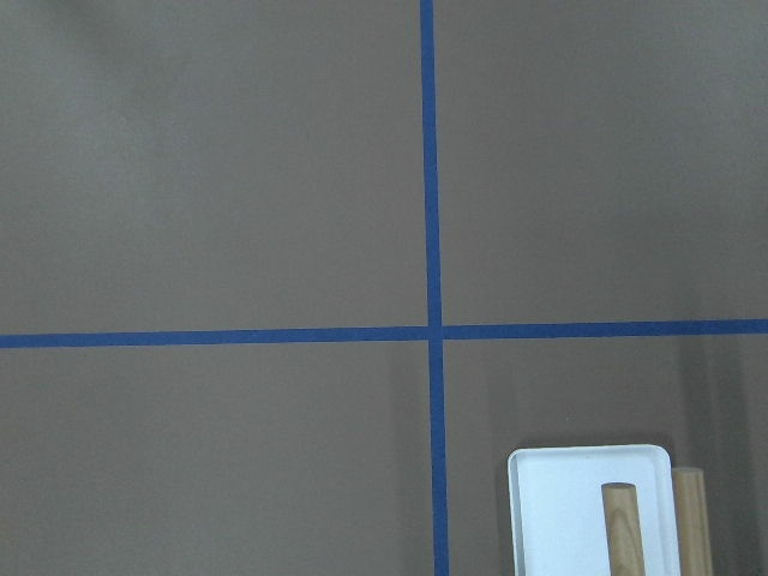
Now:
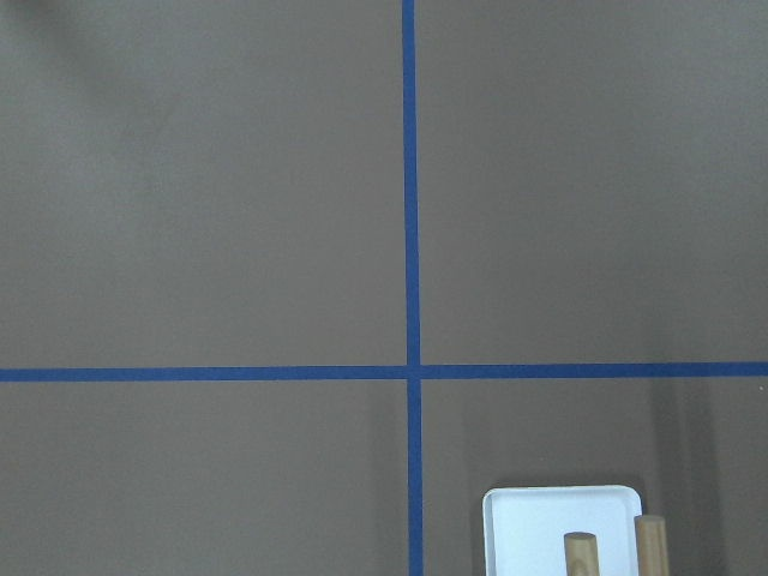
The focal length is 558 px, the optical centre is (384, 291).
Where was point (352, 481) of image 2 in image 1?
[373, 444]
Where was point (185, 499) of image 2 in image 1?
[204, 464]
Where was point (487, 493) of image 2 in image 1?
[512, 454]
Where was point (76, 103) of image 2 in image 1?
[84, 63]
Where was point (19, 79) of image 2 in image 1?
[25, 40]
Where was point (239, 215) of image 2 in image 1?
[254, 175]
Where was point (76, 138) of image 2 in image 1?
[84, 99]
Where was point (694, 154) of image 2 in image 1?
[723, 106]
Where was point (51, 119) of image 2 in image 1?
[58, 80]
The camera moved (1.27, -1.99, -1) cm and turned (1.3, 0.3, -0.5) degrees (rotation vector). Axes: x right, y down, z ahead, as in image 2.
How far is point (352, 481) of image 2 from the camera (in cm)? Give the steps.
Same point in image 1: (373, 444)
Lens distortion: small
Corrected for the turn = (373, 444) rotated by (-1.3, -0.3, 0.5) degrees = (369, 458)
Disparity in y = 458 - 481 = -23 px
Pixels from centre = 458 - 291 = 167 px
Depth = (focal length * move down - pixels from centre * move ahead) / disparity = (558 * (-1.99) - 167 * (-1)) / (-23) = (-1110.42 - (-167)) / (-23) = -943.42 / (-23) = 41.0 cm
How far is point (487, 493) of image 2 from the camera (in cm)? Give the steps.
Same point in image 1: (512, 454)
Lens distortion: small
Corrected for the turn = (512, 454) rotated by (-1.3, -0.3, 0.5) degrees = (508, 469)
Disparity in y = 469 - 493 = -24 px
Pixels from centre = 469 - 291 = 178 px
Depth = (focal length * move down - pixels from centre * move ahead) / disparity = (558 * (-1.99) - 178 * (-1)) / (-24) = (-1110.42 - (-178)) / (-24) = -932.42 / (-24) = 38.9 cm
